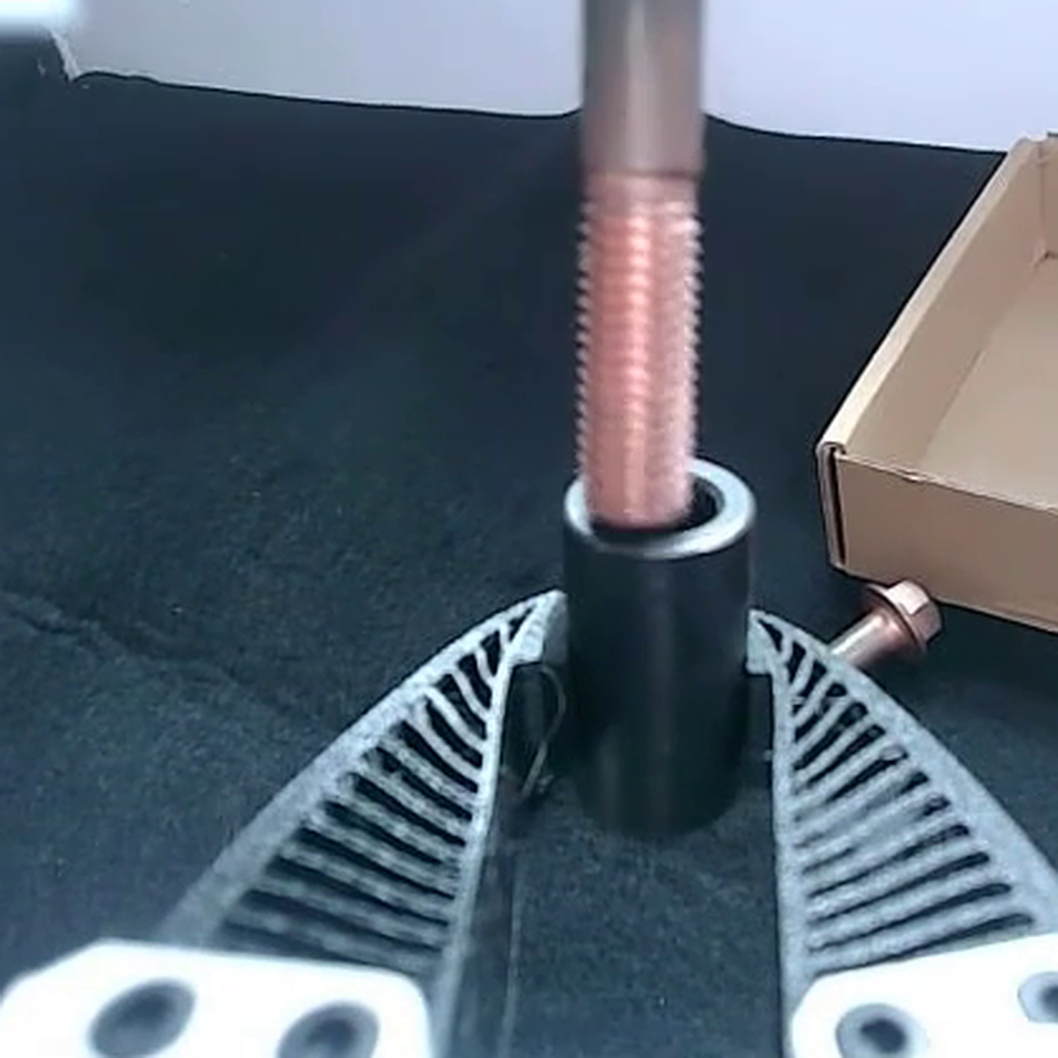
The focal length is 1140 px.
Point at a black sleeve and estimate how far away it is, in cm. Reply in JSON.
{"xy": [657, 698], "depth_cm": 11.7}
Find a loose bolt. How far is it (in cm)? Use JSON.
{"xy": [879, 617], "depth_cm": 25.0}
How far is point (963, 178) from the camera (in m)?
0.411
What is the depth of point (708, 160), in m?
0.449
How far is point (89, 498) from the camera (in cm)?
35.3
